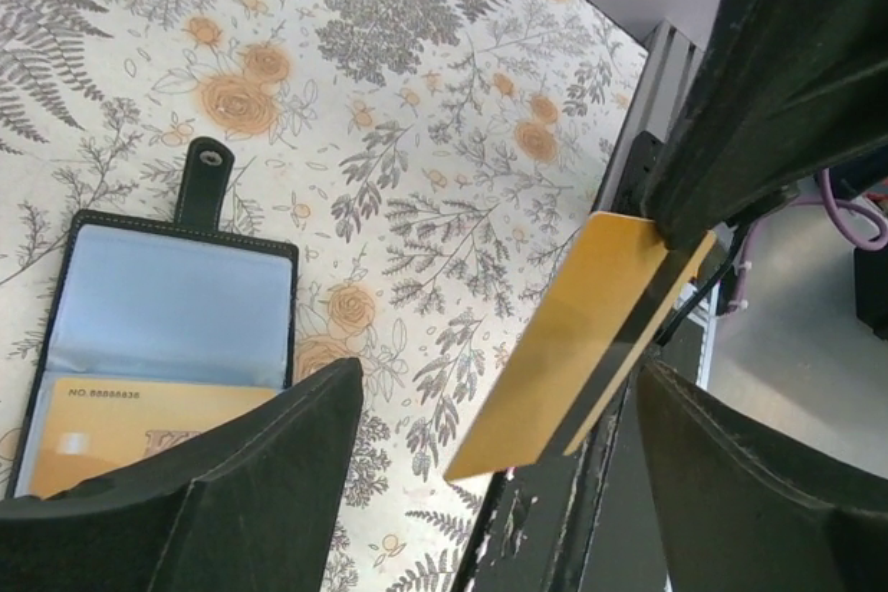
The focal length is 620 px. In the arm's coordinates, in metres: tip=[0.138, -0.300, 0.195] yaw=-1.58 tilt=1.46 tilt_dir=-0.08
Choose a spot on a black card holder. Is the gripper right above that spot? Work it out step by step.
Black card holder: at (173, 296)
Spot straight below the gripper: (500, 367)
Offset right in the picture ≈ -0.082 m
Offset up in the picture ≈ 0.087 m
Picture right, in the arm's axes = (cos(yaw), sin(yaw)) = (cos(-1.58), sin(-1.58)) = (-0.009, -1.000)
Picture up, in the arm's axes = (-sin(yaw), cos(yaw)) = (1.000, -0.009)
Move = offset right × picture right + offset up × picture up = -0.082 × (-0.009, -1.000) + 0.087 × (1.000, -0.009) = (0.088, 0.081) m
Target = tip + move = (0.138, -0.300) + (0.088, 0.081) = (0.226, -0.219) m
Length of the move = √(0.088² + 0.081²) = 0.120 m
Lined up (within 0.02 m)? 0.120 ≥ 0.02, so no
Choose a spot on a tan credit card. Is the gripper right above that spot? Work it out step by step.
Tan credit card: at (609, 298)
Spot straight below the gripper: (500, 367)
Offset right in the picture ≈ 0.022 m
Offset up in the picture ≈ 0.016 m
Picture right, in the arm's axes = (cos(yaw), sin(yaw)) = (cos(-1.58), sin(-1.58)) = (-0.009, -1.000)
Picture up, in the arm's axes = (-sin(yaw), cos(yaw)) = (1.000, -0.009)
Move = offset right × picture right + offset up × picture up = 0.022 × (-0.009, -1.000) + 0.016 × (1.000, -0.009) = (0.016, -0.022) m
Target = tip + move = (0.138, -0.300) + (0.016, -0.022) = (0.154, -0.322) m
Length of the move = √(0.016² + (-0.022)²) = 0.027 m
Lined up (within 0.02 m)? 0.027 ≥ 0.02, so no
